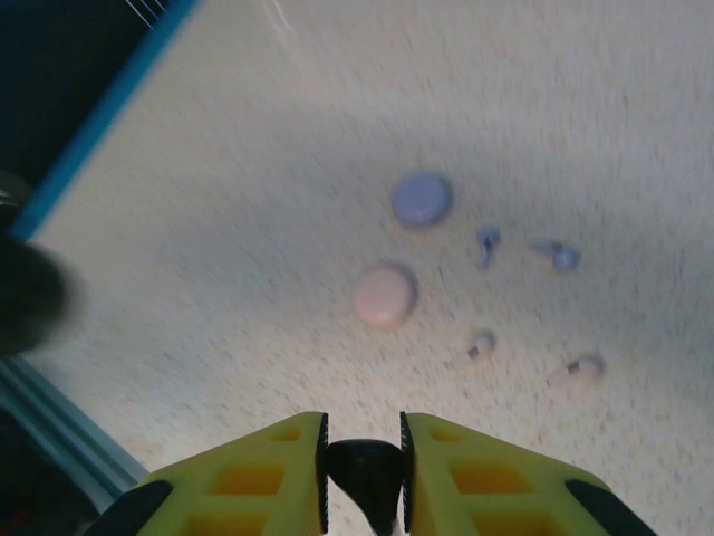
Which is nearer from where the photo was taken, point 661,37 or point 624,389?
point 624,389

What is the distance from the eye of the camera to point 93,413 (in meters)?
0.417

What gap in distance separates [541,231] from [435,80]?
7.60 inches

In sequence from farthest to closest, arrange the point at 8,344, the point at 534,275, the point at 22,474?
the point at 22,474 → the point at 534,275 → the point at 8,344

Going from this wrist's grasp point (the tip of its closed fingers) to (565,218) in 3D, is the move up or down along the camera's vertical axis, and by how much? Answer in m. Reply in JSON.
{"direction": "up", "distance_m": 0.075}

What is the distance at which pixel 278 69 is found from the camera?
51.9 cm

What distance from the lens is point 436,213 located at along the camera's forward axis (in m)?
0.351

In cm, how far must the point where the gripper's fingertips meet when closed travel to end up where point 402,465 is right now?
1.0

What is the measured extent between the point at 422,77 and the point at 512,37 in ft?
0.297

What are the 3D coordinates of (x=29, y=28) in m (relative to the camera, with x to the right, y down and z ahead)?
(-0.428, -0.317, 0.563)

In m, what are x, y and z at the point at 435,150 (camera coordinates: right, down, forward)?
(0.069, -0.110, 0.393)

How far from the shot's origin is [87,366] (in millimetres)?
444

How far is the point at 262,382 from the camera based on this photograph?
0.365 meters

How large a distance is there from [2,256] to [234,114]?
467mm

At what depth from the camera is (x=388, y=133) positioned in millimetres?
420

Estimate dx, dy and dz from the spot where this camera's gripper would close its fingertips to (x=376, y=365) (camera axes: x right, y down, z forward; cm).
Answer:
(1.2, 3.7, 24.3)

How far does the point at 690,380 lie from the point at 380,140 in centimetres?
30.7

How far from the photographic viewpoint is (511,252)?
33.2 centimetres

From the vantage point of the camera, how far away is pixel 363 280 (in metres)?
0.347

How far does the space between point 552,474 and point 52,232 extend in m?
0.655

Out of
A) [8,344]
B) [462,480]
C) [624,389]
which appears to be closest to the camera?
[462,480]

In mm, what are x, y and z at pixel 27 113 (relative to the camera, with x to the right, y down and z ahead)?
(-452, -217, 589)

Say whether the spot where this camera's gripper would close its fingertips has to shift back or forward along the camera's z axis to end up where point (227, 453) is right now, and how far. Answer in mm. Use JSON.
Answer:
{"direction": "back", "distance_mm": 22}

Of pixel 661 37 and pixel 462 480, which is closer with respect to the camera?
pixel 462 480

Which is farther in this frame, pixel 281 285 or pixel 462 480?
pixel 281 285

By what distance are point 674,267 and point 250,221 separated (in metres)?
0.357

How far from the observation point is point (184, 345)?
409 mm
